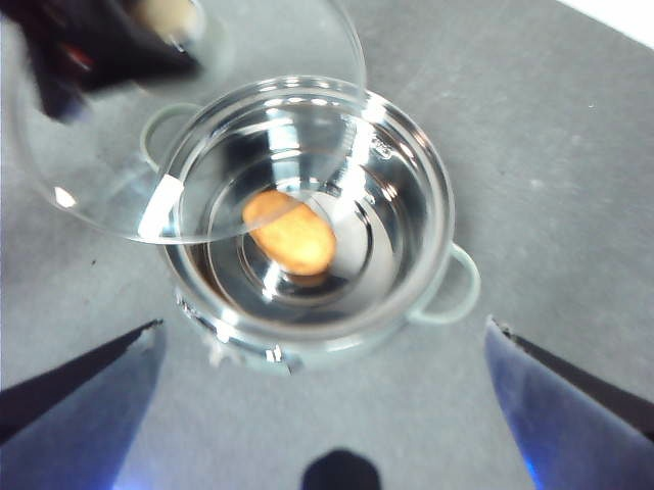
1. Would you mind estimating how wide the potato is?
5.6 cm
2. In the real world, how long is the potato?
9.2 cm
